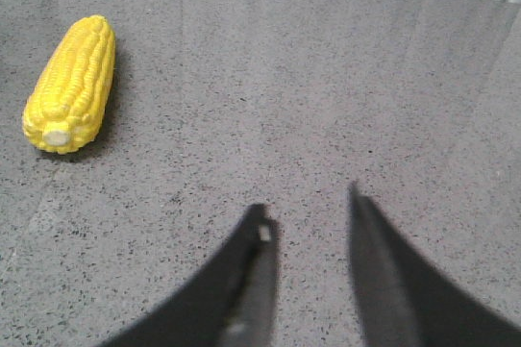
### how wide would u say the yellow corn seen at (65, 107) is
I'd put it at 1.9 in.

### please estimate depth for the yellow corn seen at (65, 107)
12.7 in or so.

